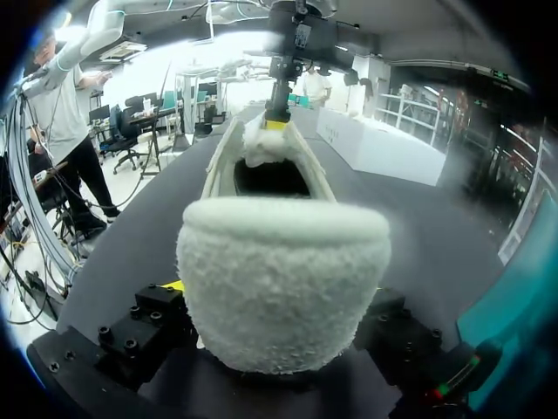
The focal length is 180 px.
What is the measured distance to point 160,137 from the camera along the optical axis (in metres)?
3.60

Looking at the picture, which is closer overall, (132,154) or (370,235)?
(370,235)

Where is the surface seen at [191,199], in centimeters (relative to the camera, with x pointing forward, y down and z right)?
(22.8, -1.5, -10.9)

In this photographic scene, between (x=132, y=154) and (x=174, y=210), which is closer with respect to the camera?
(x=174, y=210)

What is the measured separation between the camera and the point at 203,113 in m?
3.37

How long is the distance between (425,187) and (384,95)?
471.5 cm

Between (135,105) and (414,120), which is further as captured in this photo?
(414,120)

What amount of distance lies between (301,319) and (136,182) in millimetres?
2510

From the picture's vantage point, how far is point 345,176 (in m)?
0.32

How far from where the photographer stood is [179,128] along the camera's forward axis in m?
1.93

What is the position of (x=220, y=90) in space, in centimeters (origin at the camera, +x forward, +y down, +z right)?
(272.0, -217.3, -95.9)

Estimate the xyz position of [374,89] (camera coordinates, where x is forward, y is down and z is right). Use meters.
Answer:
(3.429, -3.101, 2.596)

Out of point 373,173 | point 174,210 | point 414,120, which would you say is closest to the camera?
point 174,210

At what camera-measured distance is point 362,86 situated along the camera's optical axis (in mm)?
3420

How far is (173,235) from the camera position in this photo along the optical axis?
0.17 m

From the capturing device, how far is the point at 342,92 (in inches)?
141.23

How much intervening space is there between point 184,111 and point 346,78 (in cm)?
380.3

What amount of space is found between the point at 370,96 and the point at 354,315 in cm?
515.6

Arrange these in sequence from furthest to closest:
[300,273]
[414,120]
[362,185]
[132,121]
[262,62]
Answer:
[414,120] > [262,62] > [132,121] > [362,185] > [300,273]

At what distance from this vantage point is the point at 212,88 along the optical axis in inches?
123.49

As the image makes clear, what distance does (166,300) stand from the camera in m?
0.06

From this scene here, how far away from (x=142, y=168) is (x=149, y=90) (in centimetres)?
312.4

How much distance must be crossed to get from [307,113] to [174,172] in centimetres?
135.7
